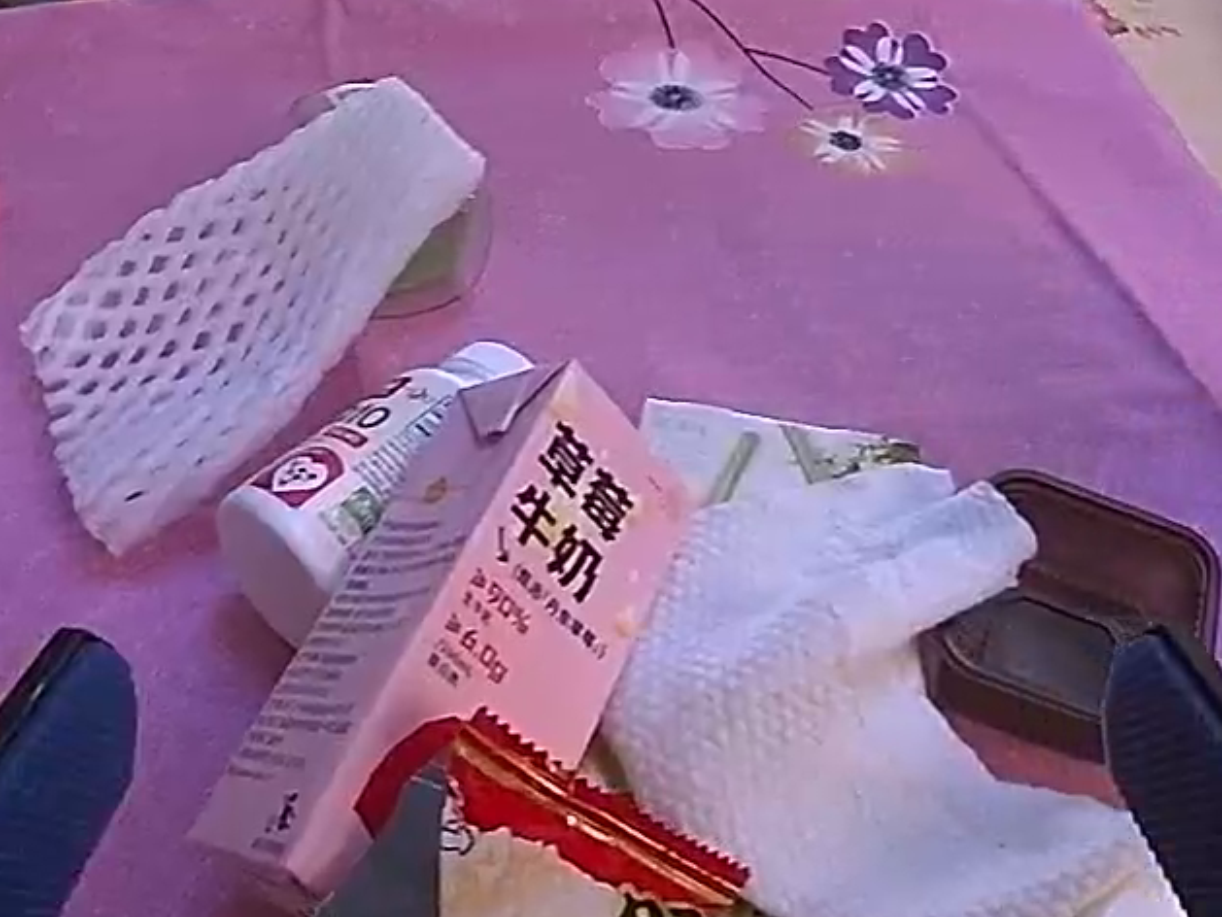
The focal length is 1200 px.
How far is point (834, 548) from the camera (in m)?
0.275
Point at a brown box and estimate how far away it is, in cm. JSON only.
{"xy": [1083, 609], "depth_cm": 27.6}
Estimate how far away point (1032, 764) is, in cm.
25.9
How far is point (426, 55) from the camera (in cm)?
47.9
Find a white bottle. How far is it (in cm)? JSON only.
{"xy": [362, 475], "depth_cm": 25.7}
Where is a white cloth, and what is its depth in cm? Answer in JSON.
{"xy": [828, 708], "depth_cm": 22.7}
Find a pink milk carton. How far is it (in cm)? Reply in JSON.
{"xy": [461, 630], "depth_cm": 21.0}
